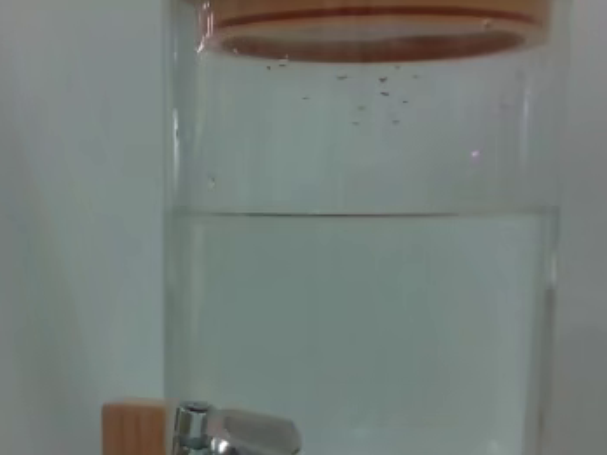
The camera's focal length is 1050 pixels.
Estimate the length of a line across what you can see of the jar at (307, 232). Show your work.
Real span ≈ 14.6 cm
Edges: (166, 225), (556, 246)
Span in pixels = √((556 − 166)² + (246 − 225)²) = 391 px
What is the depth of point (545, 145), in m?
0.381
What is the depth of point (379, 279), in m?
0.366
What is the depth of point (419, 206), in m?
0.362
